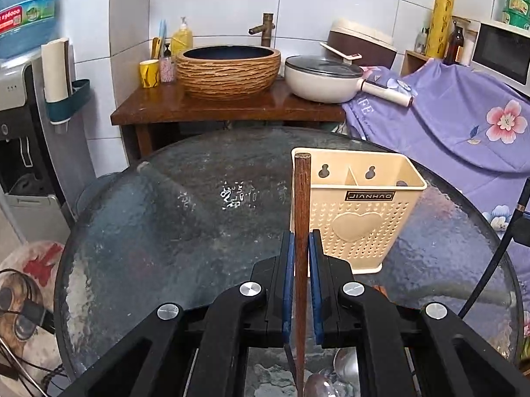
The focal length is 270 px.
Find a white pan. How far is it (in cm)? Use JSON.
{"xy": [325, 76], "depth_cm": 80.9}
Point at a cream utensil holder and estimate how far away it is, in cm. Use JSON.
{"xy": [357, 211], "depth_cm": 27.5}
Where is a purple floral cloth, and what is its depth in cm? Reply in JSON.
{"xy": [498, 136], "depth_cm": 71.1}
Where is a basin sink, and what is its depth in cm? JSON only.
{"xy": [228, 69], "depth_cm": 75.0}
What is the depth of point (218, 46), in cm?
100.1
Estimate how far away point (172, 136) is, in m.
1.014
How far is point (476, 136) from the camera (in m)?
0.782
